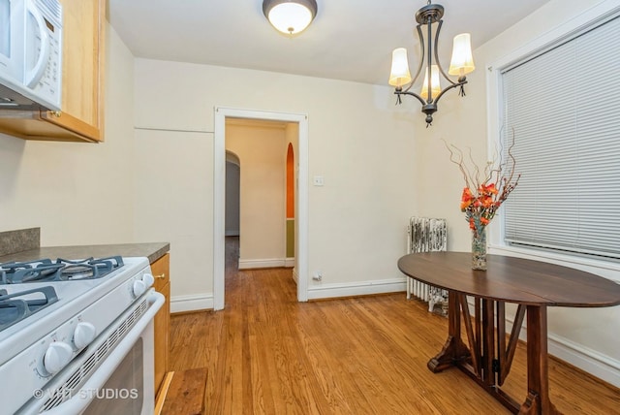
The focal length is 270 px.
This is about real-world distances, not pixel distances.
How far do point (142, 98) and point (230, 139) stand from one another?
191 centimetres

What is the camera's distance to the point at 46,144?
1.54 meters

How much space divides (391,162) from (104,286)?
316 cm

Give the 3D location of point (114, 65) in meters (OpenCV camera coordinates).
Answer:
(-1.63, -1.18, 2.27)

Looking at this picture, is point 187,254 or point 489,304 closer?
point 489,304

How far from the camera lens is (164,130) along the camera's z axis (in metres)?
2.73

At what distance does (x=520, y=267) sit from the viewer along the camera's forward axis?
64.0 inches

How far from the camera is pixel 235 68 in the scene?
2904 millimetres

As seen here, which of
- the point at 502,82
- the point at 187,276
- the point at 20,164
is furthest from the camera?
the point at 187,276

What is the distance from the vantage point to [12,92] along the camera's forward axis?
0.87 metres

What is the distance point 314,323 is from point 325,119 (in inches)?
86.5

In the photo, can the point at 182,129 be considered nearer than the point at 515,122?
No

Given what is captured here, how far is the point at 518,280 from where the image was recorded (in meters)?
1.36

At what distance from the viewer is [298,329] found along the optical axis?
7.97 feet

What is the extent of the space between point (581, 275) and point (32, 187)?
116 inches

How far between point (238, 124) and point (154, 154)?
205 centimetres

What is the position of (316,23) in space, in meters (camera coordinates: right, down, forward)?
(0.05, -1.45, 2.15)

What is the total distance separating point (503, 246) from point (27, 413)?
2862 mm

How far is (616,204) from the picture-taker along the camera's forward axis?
5.46 feet

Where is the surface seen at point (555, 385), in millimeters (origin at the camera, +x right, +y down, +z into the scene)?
(1506, 1090, 1665)

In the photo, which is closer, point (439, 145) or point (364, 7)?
point (364, 7)

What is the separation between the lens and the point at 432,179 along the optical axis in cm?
315

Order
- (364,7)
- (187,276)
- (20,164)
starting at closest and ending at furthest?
(20,164) < (364,7) < (187,276)
